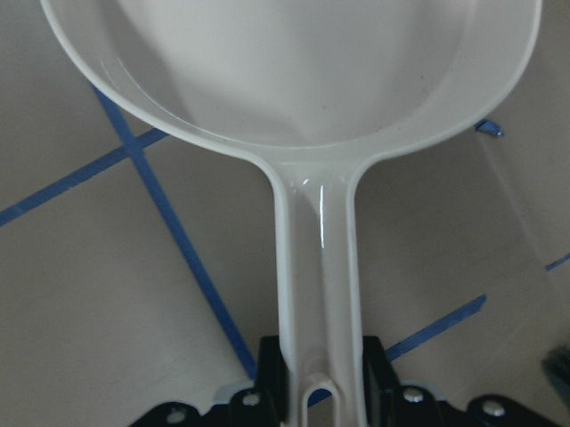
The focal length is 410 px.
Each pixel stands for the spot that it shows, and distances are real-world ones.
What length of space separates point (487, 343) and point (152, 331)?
0.857ft

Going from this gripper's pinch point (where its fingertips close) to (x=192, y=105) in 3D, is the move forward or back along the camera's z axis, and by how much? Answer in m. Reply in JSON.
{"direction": "forward", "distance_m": 0.047}

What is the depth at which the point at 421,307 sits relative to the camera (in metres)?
0.32

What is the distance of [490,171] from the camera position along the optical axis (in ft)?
1.06

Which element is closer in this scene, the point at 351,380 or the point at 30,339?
the point at 351,380

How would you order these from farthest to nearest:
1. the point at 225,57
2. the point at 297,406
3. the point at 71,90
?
the point at 71,90, the point at 225,57, the point at 297,406

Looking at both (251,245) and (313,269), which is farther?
(251,245)

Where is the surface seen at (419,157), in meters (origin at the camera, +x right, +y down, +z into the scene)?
(0.102, -0.044, 0.320)

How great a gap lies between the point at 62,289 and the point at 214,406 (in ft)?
0.80

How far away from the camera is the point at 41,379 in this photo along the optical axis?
0.31 metres

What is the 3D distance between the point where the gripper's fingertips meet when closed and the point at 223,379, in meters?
0.18

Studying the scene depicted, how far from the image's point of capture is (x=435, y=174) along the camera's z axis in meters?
0.32

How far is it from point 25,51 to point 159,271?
19.3 cm

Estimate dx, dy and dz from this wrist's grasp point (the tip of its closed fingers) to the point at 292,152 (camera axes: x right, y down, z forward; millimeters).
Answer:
(-10, -82, 3)

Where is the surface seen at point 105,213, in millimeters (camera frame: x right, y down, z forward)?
(-138, -1, 313)

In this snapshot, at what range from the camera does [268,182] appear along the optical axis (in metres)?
0.32

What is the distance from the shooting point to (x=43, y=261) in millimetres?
311

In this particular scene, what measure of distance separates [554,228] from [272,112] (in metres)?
0.25

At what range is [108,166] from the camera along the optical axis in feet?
1.02

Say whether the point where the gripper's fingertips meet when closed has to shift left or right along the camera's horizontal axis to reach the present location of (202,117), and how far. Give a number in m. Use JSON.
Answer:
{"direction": "left", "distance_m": 0.055}

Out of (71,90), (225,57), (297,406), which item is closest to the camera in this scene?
(297,406)

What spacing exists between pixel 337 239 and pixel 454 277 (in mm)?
211

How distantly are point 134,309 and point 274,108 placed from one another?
194 millimetres

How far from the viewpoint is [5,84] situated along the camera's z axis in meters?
0.31

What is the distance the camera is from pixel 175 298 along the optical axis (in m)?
0.32

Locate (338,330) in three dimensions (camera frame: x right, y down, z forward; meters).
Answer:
(0.018, 0.040, 0.145)

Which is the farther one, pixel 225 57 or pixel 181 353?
pixel 181 353
